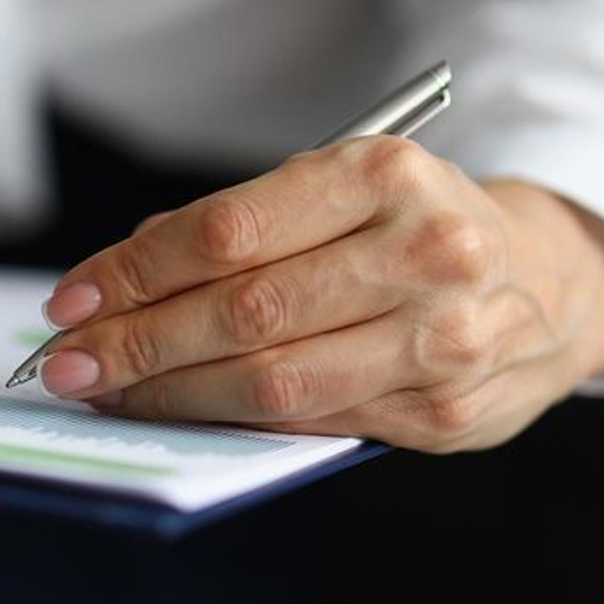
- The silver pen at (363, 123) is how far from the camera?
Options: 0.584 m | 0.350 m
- 0.584 m
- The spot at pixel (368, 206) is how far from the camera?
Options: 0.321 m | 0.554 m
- 0.554 m
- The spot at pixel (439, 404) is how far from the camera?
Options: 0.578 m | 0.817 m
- 0.578 m
